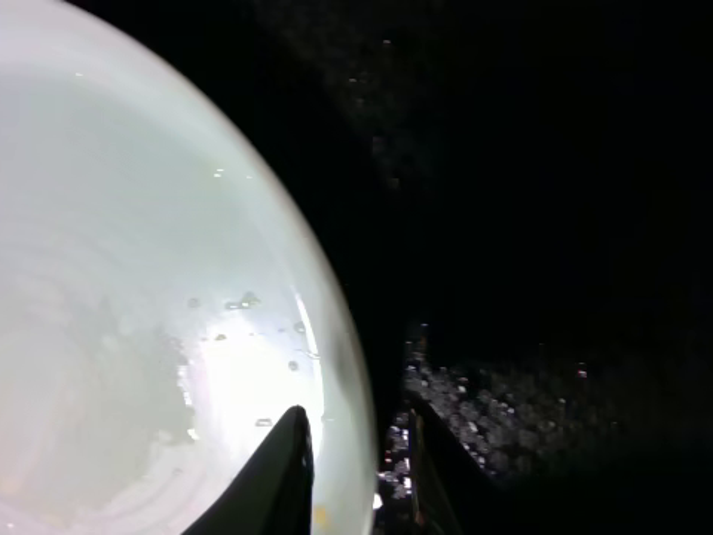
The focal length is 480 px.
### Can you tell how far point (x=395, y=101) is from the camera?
About 10.1cm from the camera.

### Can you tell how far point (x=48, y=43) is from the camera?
About 10.4cm from the camera.

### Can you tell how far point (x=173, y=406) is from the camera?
About 12.0cm from the camera.

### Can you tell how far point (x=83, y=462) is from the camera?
About 13.1cm from the camera.

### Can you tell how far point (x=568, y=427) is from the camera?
About 11.3cm from the camera.

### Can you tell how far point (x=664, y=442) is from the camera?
About 11.0cm from the camera.

